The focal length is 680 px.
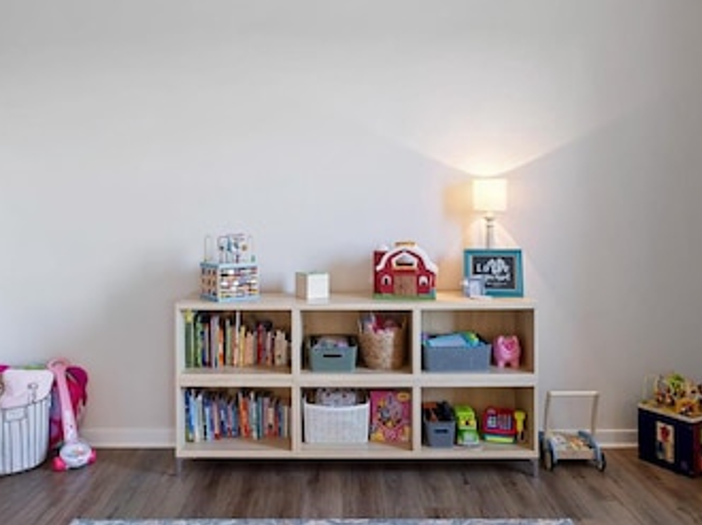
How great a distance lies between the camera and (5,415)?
3.30 meters

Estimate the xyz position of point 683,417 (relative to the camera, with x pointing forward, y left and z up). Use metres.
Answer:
(3.39, -1.61, -0.74)

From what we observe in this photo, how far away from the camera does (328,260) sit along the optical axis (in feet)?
12.2

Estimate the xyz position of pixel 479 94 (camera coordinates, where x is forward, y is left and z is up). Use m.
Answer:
(3.67, -0.70, 0.92)

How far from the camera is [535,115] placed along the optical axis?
145 inches

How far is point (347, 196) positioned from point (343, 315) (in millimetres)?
645

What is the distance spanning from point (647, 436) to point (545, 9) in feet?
7.57

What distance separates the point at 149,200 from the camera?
12.0ft

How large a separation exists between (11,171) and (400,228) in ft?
7.04

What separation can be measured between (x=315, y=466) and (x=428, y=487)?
592 mm

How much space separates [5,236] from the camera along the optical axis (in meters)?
3.67

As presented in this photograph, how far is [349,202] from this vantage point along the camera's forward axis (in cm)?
370

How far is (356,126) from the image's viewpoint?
144 inches

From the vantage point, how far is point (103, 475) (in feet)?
11.1

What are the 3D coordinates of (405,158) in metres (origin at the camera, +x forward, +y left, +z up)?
(3.68, -0.29, 0.57)

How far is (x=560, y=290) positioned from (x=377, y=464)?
1350 millimetres

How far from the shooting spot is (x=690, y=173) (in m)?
3.71

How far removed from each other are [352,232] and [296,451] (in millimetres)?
1164
